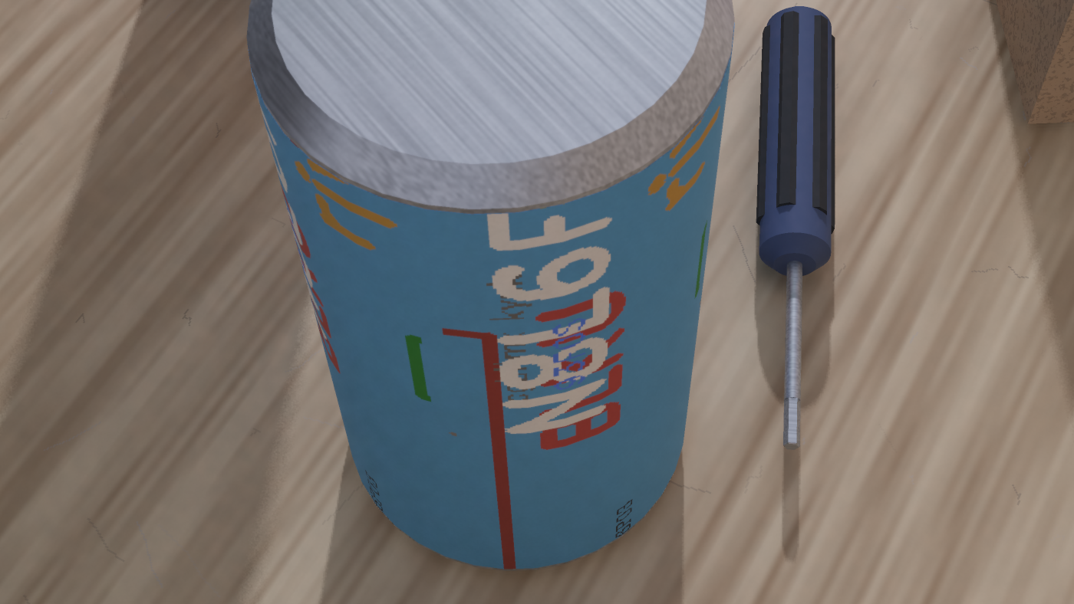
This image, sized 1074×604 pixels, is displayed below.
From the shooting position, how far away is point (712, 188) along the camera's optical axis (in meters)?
0.230

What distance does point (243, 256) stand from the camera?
13.22 inches

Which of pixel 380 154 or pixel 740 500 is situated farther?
pixel 740 500

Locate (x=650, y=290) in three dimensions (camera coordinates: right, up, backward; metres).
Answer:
(0.016, 0.002, -0.227)

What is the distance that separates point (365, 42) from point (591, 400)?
0.069 m

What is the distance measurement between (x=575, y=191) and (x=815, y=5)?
19.4 cm

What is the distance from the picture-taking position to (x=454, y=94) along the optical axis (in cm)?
20.0

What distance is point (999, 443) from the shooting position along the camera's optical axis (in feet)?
1.011

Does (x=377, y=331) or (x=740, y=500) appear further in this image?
(x=740, y=500)

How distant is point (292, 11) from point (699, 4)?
54 millimetres

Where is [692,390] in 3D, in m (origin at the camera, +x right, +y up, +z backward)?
(0.031, -0.018, -0.316)

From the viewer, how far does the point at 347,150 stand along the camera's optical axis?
198mm

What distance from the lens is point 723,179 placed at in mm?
344

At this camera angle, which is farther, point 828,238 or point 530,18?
point 828,238

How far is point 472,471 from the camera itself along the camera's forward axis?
0.258m

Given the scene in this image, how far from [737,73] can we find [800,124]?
33mm

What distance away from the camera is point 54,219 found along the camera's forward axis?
34.2cm
